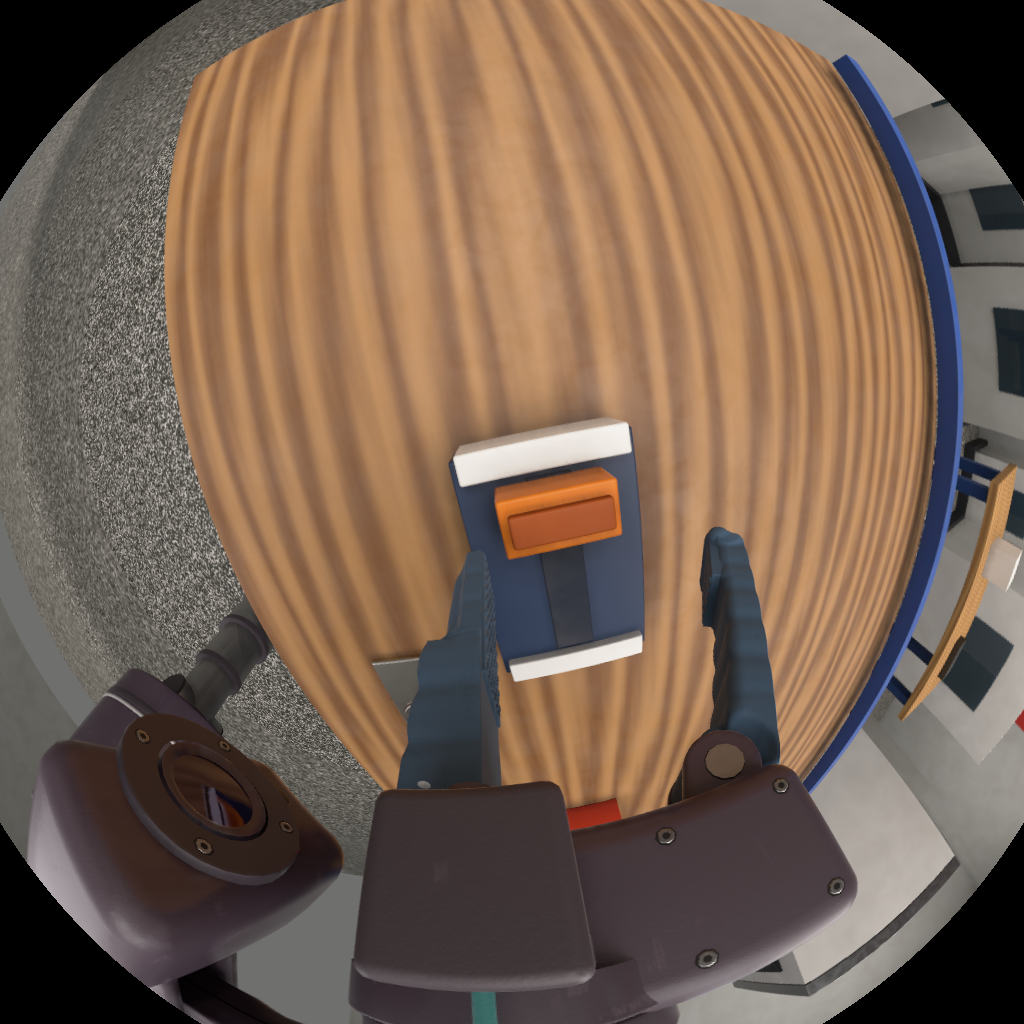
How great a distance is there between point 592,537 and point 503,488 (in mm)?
61

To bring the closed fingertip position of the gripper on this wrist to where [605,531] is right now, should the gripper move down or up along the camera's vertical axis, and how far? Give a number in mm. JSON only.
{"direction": "up", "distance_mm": 25}

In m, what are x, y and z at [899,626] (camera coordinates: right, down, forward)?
(0.680, 0.201, 0.344)

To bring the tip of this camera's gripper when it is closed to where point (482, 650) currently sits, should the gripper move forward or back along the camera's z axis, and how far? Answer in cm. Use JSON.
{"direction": "back", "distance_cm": 8.0}

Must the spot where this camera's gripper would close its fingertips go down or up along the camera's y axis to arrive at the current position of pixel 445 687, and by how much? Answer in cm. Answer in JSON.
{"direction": "down", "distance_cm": 1.9}

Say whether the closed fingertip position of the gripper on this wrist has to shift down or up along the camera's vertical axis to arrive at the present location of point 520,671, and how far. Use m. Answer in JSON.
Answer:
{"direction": "down", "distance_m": 0.091}

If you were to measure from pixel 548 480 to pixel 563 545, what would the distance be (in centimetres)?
4.0

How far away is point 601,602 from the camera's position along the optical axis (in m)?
0.26

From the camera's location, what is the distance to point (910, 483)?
0.29 metres

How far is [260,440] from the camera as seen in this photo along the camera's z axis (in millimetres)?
239

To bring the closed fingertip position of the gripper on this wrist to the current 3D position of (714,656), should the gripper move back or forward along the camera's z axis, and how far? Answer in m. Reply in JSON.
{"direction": "back", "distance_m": 0.072}

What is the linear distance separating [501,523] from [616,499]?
0.219 feet

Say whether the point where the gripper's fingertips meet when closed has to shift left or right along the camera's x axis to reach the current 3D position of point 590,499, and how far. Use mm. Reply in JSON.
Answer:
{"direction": "right", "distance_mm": 55}

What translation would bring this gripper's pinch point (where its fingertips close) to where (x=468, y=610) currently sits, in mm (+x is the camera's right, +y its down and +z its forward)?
(-6, 4, -58)

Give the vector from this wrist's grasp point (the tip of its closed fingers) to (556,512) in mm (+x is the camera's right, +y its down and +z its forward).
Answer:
(36, -36, -8)

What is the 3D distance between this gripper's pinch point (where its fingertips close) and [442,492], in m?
0.09

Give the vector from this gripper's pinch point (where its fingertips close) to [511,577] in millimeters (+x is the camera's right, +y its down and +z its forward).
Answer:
(12, 9, 49)

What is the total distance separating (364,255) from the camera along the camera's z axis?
0.20m

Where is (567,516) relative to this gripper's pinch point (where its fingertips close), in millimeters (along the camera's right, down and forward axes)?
(42, -34, -7)

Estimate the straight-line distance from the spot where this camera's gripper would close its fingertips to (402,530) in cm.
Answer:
10.4
